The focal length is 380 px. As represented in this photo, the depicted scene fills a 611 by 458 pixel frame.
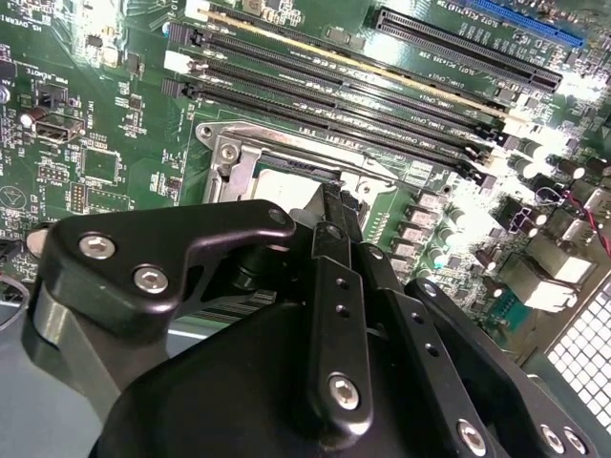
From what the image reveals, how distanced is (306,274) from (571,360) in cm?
18.2

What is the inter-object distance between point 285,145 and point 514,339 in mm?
187

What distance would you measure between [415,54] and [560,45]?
67 millimetres

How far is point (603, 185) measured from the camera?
197 mm

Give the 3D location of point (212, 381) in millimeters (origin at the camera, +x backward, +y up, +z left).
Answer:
(-66, -27, 16)

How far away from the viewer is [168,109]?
0.558ft

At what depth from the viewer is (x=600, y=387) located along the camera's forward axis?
0.601ft

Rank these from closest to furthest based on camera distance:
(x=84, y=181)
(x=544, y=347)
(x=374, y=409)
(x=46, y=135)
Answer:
(x=374, y=409) < (x=46, y=135) < (x=84, y=181) < (x=544, y=347)

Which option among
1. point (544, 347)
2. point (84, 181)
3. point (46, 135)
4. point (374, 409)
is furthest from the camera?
point (544, 347)

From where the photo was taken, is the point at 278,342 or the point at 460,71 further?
the point at 460,71

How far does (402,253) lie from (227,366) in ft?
0.51

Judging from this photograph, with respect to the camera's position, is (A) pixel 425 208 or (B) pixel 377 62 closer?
(B) pixel 377 62

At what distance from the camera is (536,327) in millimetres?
224

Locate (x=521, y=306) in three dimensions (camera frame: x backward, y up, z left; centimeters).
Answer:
(-23.0, -4.9, -13.3)

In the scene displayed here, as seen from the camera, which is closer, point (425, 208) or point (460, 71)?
point (460, 71)

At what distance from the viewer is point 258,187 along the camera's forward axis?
0.18 metres

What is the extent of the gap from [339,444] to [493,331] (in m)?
0.21

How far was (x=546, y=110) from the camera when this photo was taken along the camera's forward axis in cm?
18.3

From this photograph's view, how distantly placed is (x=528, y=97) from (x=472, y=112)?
2.8 centimetres

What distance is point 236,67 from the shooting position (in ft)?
0.53

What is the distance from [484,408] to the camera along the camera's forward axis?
9.5 cm

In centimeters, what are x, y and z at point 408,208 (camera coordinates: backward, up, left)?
(-20.4, 0.9, -5.6)

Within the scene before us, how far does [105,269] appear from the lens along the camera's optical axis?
69mm
